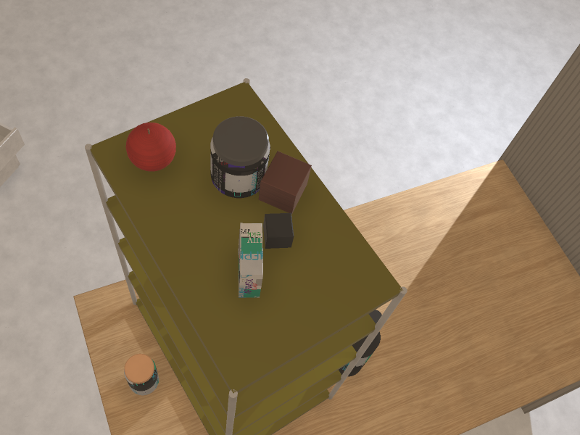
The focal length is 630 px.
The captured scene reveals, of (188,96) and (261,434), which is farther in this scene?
(188,96)

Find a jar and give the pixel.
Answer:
[239,156]

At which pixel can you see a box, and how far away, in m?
[250, 259], 0.796 m

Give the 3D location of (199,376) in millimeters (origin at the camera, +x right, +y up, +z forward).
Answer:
(-160, -280, 1109)

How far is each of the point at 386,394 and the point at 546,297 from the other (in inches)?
20.06

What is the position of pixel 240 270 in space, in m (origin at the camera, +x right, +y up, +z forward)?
(-0.063, -0.066, 0.795)

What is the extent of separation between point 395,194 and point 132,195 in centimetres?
96.9

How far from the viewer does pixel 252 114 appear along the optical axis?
1.004 metres

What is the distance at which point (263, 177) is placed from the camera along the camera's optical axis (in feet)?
2.908

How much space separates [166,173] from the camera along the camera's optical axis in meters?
0.935

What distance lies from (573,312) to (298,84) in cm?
153.5

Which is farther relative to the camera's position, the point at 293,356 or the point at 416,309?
the point at 416,309

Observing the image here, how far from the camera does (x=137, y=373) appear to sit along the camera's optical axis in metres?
1.316

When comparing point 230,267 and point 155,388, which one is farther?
point 155,388

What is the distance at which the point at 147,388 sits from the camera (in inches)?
53.43

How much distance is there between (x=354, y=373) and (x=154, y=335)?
1.539 ft

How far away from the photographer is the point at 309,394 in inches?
50.06

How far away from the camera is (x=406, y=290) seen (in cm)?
88.4

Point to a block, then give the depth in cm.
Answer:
[284,182], 88.6 cm

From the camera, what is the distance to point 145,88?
261.9cm
